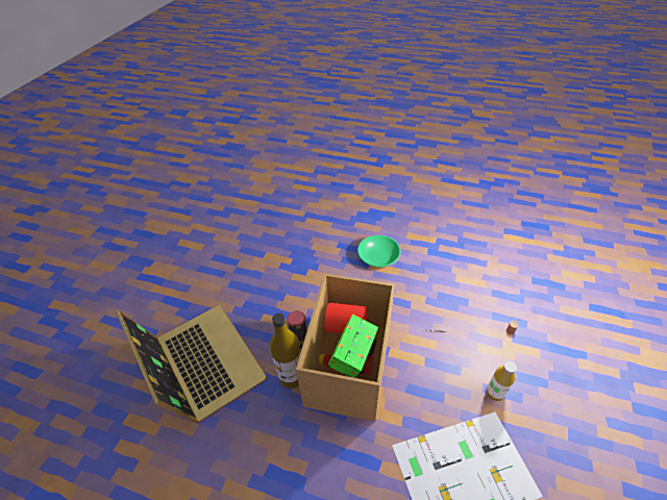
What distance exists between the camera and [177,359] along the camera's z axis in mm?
1239

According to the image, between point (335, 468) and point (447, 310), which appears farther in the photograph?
point (447, 310)

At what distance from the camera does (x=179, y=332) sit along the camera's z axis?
130.4 cm

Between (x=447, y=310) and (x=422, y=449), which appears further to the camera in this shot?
(x=447, y=310)

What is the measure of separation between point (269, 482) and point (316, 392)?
242 mm

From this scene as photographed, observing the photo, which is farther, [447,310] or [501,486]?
[447,310]

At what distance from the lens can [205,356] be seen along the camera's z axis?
124.3 centimetres

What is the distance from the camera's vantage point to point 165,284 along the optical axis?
1.453 m

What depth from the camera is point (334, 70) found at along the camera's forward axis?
2.589 meters

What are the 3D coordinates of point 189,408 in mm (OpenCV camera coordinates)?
(-387, 426, 1111)

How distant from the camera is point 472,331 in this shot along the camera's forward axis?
1.290 metres

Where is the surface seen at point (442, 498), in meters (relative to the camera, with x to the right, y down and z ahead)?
(0.259, 0.590, 0.984)

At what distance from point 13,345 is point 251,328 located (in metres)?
0.750

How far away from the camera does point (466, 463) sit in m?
1.035

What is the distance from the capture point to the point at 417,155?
6.363ft

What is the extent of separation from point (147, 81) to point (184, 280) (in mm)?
1701

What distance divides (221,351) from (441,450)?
0.677 metres
